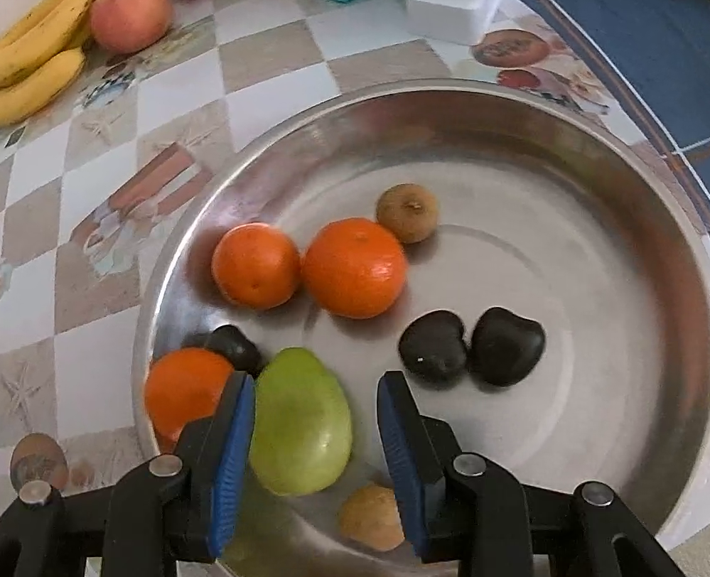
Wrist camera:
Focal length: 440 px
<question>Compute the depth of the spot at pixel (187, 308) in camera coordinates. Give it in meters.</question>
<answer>0.18 meters</answer>
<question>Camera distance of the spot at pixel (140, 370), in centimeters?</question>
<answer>16 centimeters</answer>
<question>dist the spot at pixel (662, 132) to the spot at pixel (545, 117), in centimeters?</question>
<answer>9 centimeters</answer>
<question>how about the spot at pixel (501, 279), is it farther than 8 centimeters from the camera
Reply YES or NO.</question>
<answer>YES</answer>
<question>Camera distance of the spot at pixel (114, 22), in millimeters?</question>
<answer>259 millimeters</answer>
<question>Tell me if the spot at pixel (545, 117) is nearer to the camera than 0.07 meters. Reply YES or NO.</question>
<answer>NO</answer>
